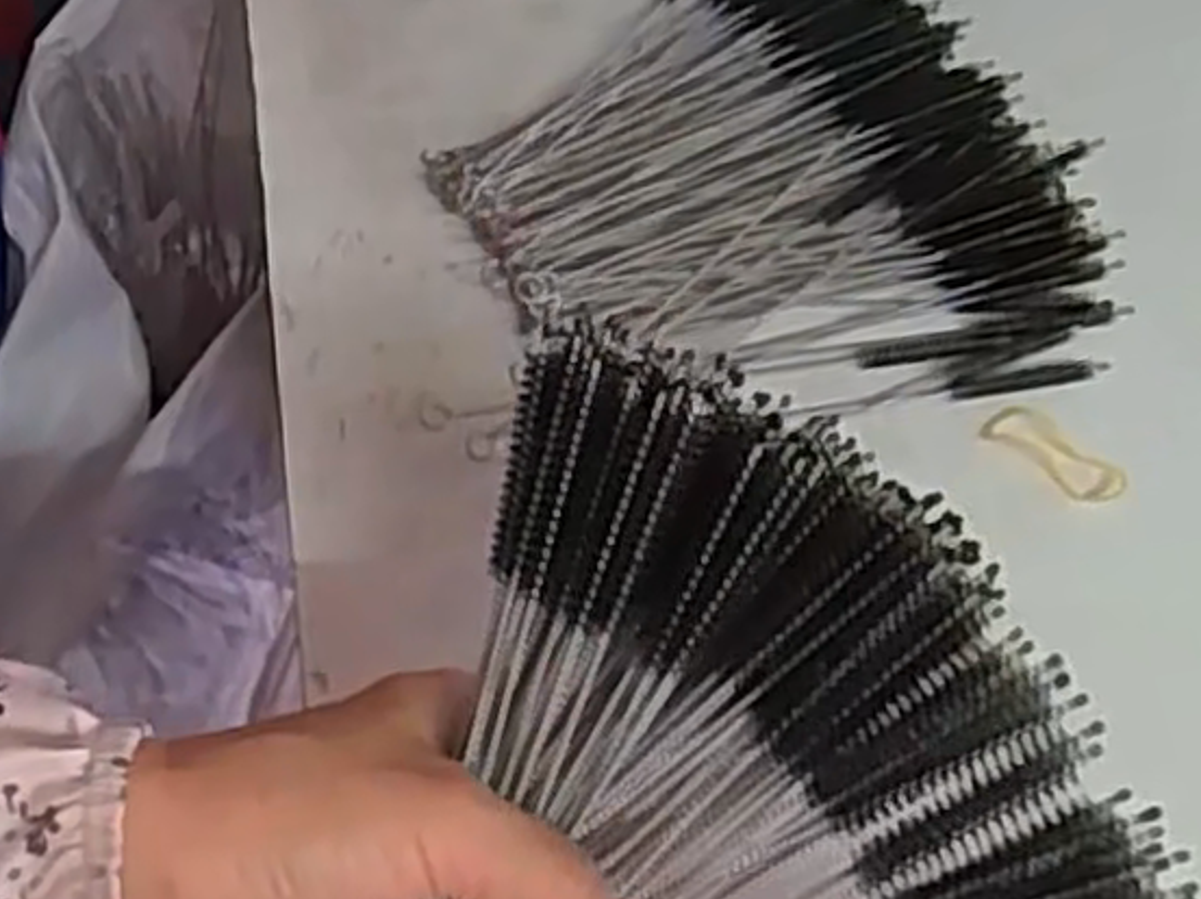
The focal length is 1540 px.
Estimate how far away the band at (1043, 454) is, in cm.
49.0
